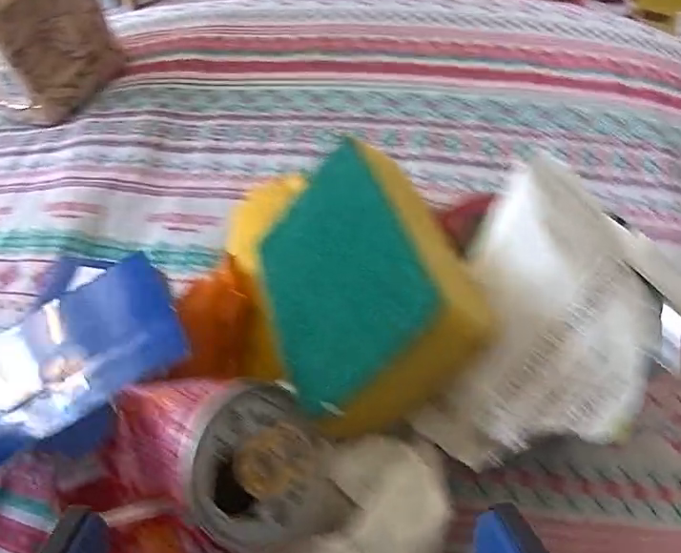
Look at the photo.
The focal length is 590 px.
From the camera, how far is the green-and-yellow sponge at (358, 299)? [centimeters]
roughly 17.0 centimeters
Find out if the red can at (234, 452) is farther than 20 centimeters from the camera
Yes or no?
no
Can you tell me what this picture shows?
A pile of mixed items, including a green and yellow sponge, an opened drink can, a blue packet and crumpled paper, sits on a patterned striped cloth.
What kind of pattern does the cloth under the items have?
Multicoloured woven-looking stripes
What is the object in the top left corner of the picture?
It looks like a crumpled brown paper bag or packet.
